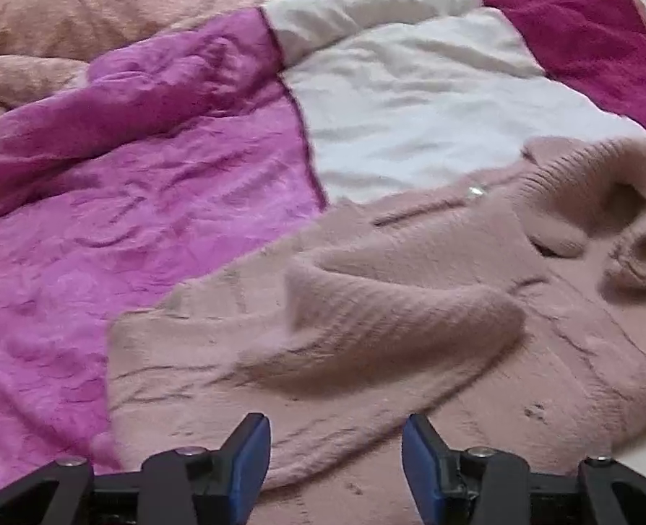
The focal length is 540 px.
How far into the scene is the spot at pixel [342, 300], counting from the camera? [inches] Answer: 9.1 inches from the camera.
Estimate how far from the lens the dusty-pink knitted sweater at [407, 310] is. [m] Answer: 0.223 meters or so.
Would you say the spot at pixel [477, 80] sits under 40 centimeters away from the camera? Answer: No
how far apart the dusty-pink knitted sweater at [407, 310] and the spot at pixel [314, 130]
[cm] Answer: I get 34.4 centimeters.
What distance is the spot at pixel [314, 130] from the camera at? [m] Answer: Close to 0.529 meters.
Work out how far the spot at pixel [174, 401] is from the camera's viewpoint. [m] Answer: Maybe 0.251 meters.
